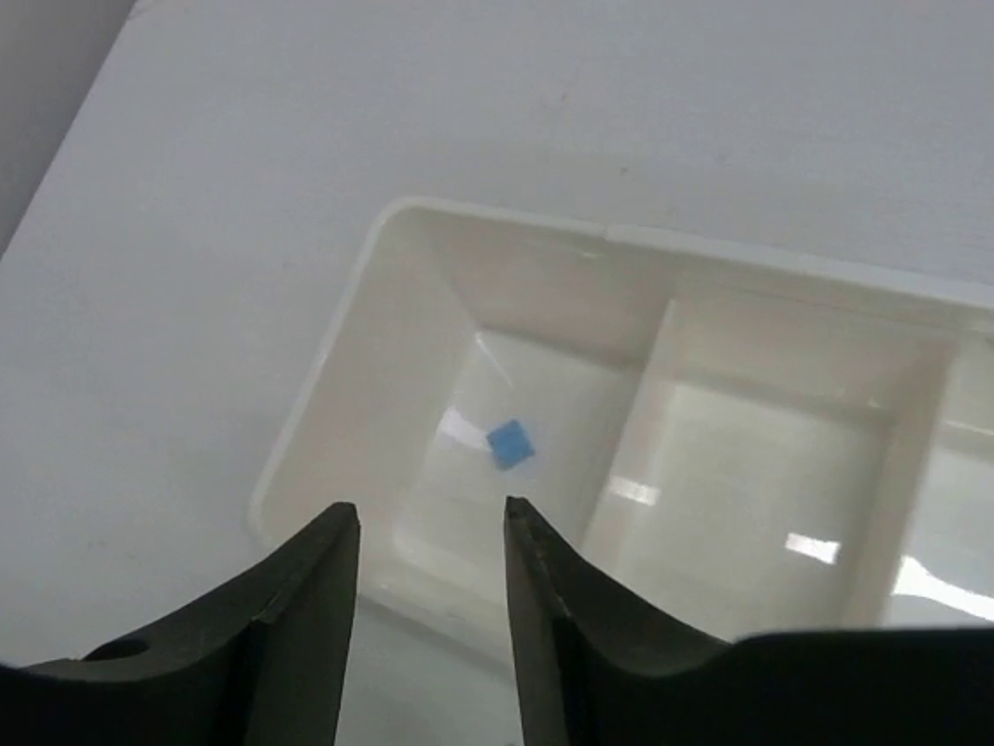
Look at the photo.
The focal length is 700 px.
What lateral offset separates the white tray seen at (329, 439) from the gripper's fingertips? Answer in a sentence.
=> The arm's lateral step to align the jaws with the white tray seen at (329, 439) is 4.3cm to the left.
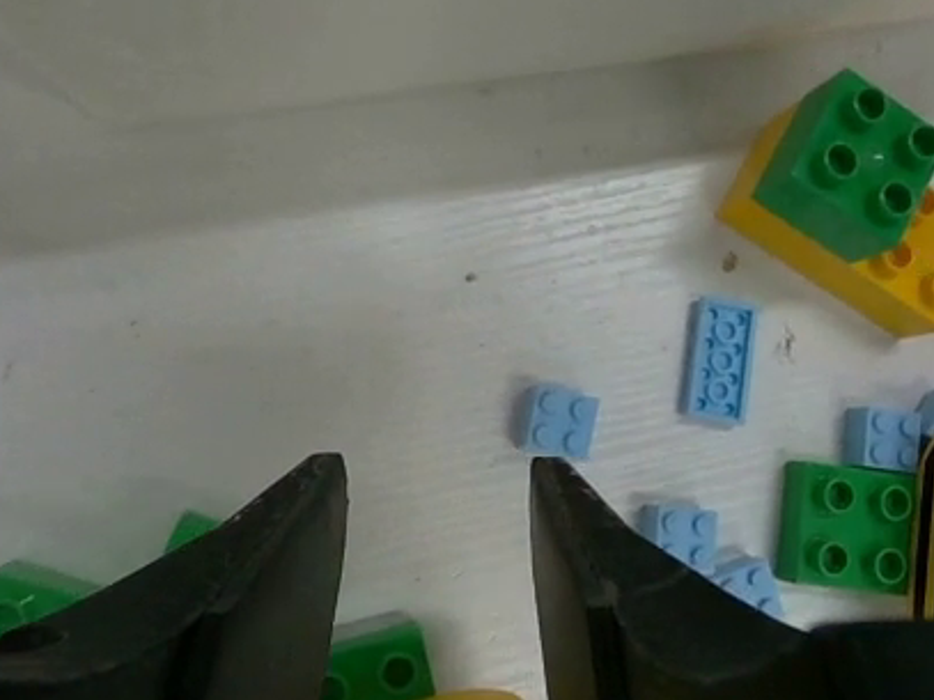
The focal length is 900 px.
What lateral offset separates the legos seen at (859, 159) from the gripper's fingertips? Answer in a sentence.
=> The arm's lateral step to align the jaws with the legos seen at (859, 159) is 9.0cm to the right.
